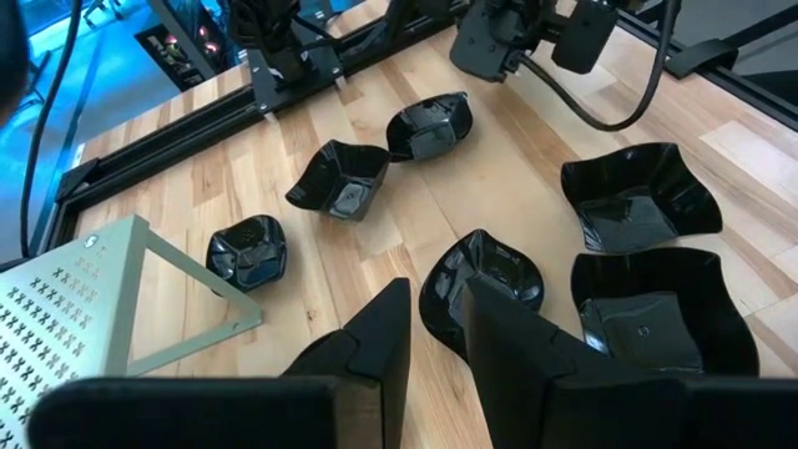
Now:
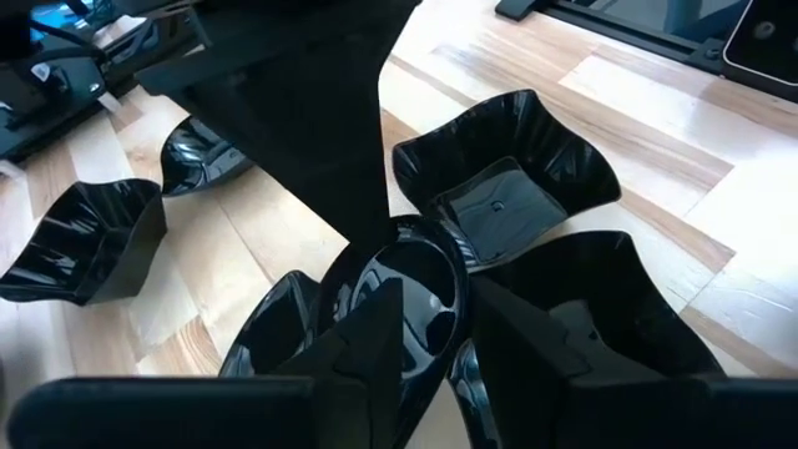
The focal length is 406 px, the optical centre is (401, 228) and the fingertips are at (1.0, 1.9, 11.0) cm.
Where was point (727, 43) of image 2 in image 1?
out of view
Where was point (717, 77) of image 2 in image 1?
out of view
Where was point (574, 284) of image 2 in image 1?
[669, 280]
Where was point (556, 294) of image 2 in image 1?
[655, 284]
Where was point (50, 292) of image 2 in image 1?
[314, 206]
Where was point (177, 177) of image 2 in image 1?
[393, 149]
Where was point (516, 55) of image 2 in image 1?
[670, 109]
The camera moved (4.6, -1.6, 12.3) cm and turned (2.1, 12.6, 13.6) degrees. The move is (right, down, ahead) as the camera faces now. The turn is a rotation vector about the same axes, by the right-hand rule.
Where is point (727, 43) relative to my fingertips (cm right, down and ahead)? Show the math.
Match in image 1: out of view, so can't triangulate
Depth ≈ 21.9 cm
Right of the camera ≈ 17.9 cm
Down from the camera ≈ -10.2 cm
From the fingertips = (right, down, depth) − fingertips = (17.9, -10.2, 21.9) − (1.0, 1.9, 11.0) = (16.9, -12.1, 10.9) cm
Between the fingers? no
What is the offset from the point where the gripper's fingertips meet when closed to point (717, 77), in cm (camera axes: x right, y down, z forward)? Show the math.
Match in image 1: out of view, so can't triangulate
Depth ≈ 23.4 cm
Right of the camera ≈ 18.5 cm
Down from the camera ≈ -8.8 cm
From the fingertips = (right, down, depth) − fingertips = (18.5, -8.8, 23.4) − (1.0, 1.9, 11.0) = (17.5, -10.7, 12.4) cm
Between the fingers? no
